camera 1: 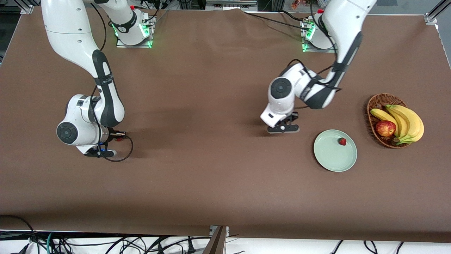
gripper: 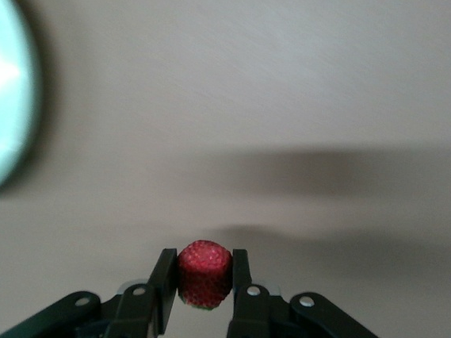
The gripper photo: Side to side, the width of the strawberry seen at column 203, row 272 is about 1.0 in.
